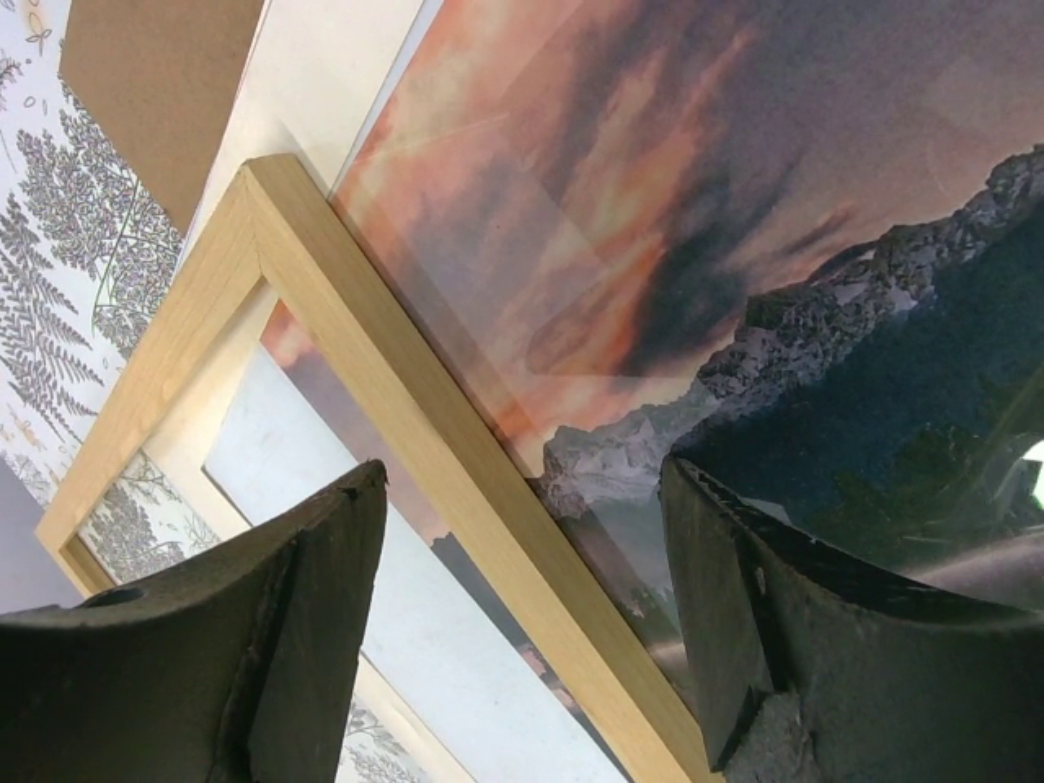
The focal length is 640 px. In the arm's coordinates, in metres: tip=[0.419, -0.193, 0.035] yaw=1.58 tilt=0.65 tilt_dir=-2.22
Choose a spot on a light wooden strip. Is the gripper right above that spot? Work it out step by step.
Light wooden strip: at (317, 268)
Spot straight below the gripper: (564, 438)
Gap right in the picture ≈ -0.062 m
Gap up in the picture ≈ 0.041 m
Picture right, in the arm's axes = (cos(yaw), sin(yaw)) = (cos(1.58), sin(1.58)) = (-0.009, 1.000)
Picture up, in the arm's axes = (-sin(yaw), cos(yaw)) = (-1.000, -0.009)
Move = gap right · picture right + gap up · picture up = -0.062 · (-0.009, 1.000) + 0.041 · (-1.000, -0.009) = (-0.040, -0.062) m
New position = tip + move = (0.419, -0.193) + (-0.040, -0.062) = (0.379, -0.255) m
Length of the move = √((-0.040)² + (-0.062)²) = 0.074 m
Lined up (within 0.02 m)? 0.074 ≥ 0.02, so no
